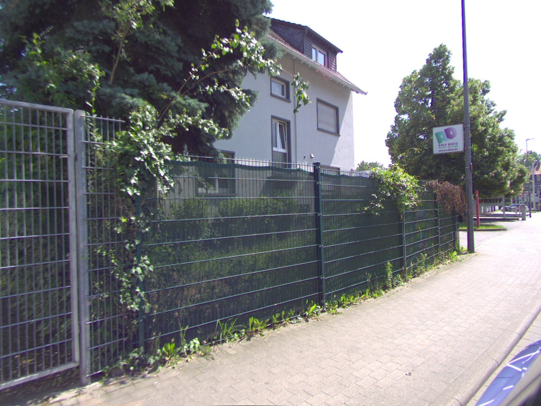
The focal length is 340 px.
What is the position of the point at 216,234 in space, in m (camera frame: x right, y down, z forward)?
(-0.56, 0.31, 3.42)

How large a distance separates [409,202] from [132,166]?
5.31 metres

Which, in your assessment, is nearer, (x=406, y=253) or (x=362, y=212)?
(x=362, y=212)

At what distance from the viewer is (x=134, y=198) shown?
2.87 m

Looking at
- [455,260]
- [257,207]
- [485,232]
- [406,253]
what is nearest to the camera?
[257,207]

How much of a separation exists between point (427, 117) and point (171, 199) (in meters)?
23.6

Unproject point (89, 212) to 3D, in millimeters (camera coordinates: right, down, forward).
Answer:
(-1722, 88, 3089)

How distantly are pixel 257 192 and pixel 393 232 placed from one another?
3243 millimetres

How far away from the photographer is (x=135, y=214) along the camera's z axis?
2.85 m

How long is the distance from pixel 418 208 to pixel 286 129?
26.9 feet

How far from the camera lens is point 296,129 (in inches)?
568

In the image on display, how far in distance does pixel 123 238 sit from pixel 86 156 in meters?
0.73

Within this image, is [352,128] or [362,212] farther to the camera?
[352,128]

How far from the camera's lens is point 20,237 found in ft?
7.53

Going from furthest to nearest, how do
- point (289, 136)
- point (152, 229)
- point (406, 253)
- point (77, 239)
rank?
point (289, 136), point (406, 253), point (152, 229), point (77, 239)

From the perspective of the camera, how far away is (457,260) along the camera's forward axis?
859 cm

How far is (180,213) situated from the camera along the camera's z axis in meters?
3.19

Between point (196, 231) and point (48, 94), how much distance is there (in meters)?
2.22

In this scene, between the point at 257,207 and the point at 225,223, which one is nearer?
the point at 225,223

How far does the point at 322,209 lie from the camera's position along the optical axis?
180 inches

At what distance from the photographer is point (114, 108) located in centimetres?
322

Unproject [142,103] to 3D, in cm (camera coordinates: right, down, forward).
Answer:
(-130, -97, 332)

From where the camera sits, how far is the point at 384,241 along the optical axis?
5.74 meters
